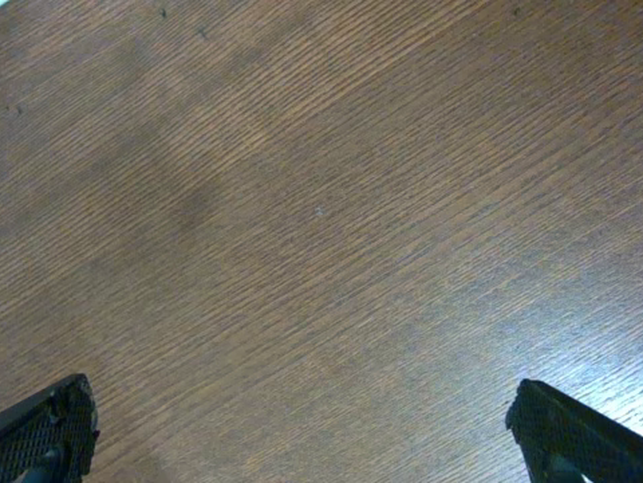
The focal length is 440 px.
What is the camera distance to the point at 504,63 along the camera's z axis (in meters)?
0.23

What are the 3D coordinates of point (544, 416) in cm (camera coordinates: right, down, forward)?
(4.3, 3.4, 8.5)

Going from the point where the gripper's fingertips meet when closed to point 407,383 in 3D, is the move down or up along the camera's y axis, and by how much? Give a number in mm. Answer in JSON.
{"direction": "down", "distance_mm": 37}

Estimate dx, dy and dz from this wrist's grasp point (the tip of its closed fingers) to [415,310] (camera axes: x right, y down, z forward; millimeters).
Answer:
(52, 0, 128)

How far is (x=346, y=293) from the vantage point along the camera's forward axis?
0.735 feet

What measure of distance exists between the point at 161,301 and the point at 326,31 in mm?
167

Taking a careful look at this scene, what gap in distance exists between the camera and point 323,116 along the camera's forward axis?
22.7 cm

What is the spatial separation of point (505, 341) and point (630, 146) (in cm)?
11.6

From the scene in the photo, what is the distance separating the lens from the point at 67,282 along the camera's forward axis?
0.748 ft

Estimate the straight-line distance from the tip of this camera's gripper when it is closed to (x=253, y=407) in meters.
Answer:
0.14

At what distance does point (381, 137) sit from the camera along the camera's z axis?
0.742ft

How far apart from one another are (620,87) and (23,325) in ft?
1.10

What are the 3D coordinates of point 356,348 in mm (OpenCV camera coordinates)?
(18, 54, 223)

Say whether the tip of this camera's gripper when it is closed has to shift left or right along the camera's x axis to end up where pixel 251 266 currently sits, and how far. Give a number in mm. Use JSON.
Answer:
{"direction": "left", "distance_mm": 32}

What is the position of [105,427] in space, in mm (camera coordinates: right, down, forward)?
(-115, 99, 225)

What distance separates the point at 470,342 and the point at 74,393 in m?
0.19

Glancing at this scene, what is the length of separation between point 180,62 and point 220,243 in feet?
0.33

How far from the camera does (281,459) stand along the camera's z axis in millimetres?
222

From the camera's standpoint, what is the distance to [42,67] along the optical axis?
23.2 cm

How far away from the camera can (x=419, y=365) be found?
0.22m

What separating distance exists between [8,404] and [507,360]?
0.26 meters

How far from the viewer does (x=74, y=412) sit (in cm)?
8.4
